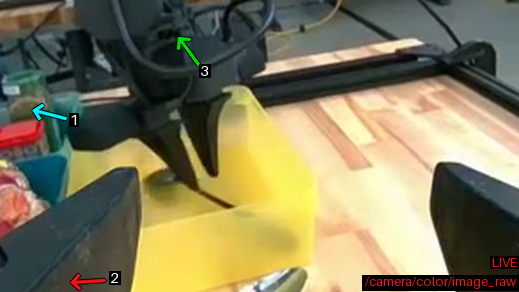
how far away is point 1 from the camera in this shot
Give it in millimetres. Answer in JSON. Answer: {"result_mm": 594}
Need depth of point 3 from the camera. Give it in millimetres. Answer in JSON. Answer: {"result_mm": 432}
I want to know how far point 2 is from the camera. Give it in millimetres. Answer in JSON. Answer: {"result_mm": 76}
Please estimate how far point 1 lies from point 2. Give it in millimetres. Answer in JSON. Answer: {"result_mm": 561}
